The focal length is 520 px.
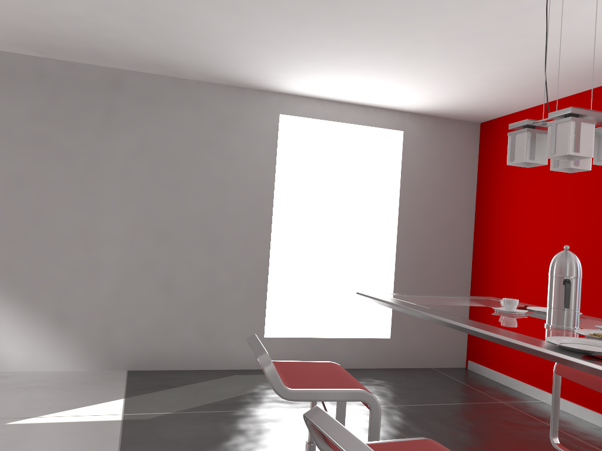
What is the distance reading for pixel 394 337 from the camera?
5.25 meters

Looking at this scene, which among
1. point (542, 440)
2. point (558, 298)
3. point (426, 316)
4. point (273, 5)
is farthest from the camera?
point (542, 440)

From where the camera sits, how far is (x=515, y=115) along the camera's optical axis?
5026 millimetres

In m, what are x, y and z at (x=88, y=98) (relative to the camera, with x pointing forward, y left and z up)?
(4.42, 1.80, 1.08)

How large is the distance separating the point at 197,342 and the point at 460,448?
2420 mm

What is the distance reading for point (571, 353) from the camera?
134cm

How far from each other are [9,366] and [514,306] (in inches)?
156

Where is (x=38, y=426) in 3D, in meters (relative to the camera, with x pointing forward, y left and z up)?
(3.16, 1.59, -1.22)

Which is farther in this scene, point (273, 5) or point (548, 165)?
point (548, 165)

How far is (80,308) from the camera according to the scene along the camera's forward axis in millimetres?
4405

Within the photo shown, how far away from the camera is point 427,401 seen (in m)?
4.21

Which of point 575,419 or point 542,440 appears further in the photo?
point 575,419

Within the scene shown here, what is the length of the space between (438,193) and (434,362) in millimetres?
1745

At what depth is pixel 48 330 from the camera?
14.2 feet

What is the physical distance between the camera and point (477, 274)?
213 inches

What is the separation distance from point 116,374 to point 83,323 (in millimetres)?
519

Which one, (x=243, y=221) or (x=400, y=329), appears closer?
(x=243, y=221)

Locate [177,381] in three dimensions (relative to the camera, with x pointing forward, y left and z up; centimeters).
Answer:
(429, 101, -129)

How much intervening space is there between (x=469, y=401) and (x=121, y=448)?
2.76 meters

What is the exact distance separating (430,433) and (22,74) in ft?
13.7

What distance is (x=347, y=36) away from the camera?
345 cm

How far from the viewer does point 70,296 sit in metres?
4.38

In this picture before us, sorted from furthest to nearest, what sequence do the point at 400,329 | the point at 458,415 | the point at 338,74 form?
the point at 400,329
the point at 338,74
the point at 458,415
